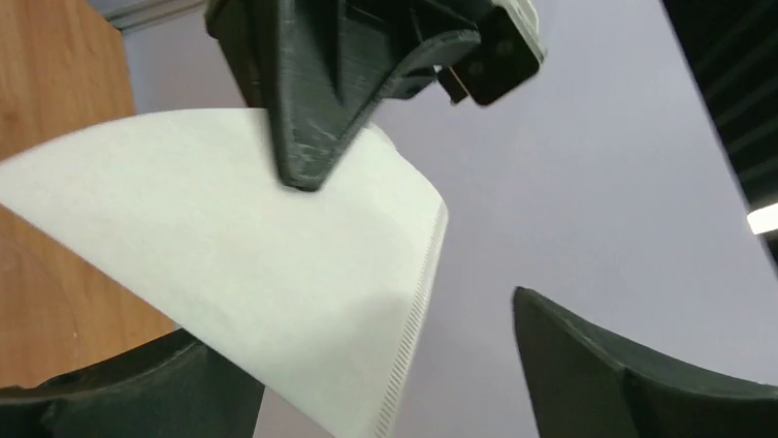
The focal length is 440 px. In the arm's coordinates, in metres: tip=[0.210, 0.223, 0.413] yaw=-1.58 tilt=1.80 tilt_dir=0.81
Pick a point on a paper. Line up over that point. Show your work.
Paper: pixel (286, 271)
Spot straight below the gripper: (381, 298)
Offset right in the image ≈ -0.019 m
Offset up in the image ≈ -0.033 m (measured in the arm's xy plane; from this camera angle, the point appears above the landing spot)
Image right, in the arm's axes = (cos(yaw), sin(yaw)) = (cos(-1.58), sin(-1.58)) = (-0.009, -1.000)
Image up, in the arm's axes = (-sin(yaw), cos(yaw)) = (1.000, -0.009)
Move = offset right × image right + offset up × image up = -0.019 × (-0.009, -1.000) + (-0.033) × (1.000, -0.009) = (-0.033, 0.019) m
Goal = tip + move = (0.210, 0.223) + (-0.033, 0.019) = (0.177, 0.242) m
Distance to move = √((-0.033)² + 0.019²) = 0.038 m
Lined up before moving (within 0.02 m)? 0.038 ≥ 0.02, so no
